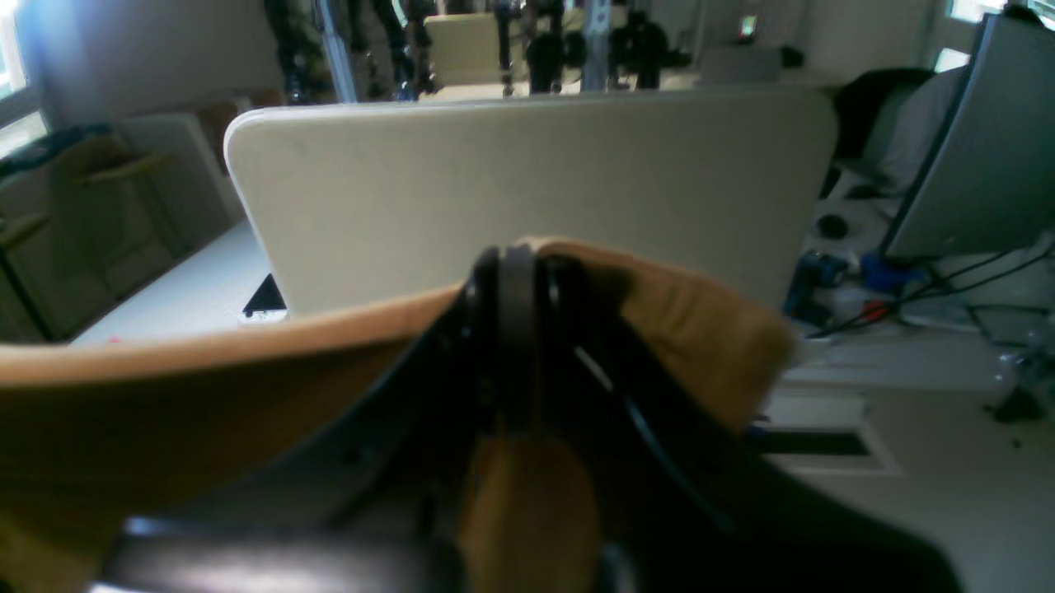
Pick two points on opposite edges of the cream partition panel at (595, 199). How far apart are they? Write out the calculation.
True size ≈ 73.7 cm
Endpoints: (242, 203), (816, 197)
Size in the image = √((816 − 242)² + (203 − 197)²) = 574 px
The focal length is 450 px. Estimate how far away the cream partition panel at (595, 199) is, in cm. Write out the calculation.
Distance from the camera = focal length × true size / size in the image = 450 × 73.7 / 574 = 57.8 cm
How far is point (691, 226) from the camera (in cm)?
59.4
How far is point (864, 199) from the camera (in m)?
1.31
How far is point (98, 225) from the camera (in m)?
1.88
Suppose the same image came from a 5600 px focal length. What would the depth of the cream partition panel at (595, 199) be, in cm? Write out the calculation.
Distance from the camera = focal length × true size / size in the image = 5600 × 73.7 / 574 = 719.0 cm
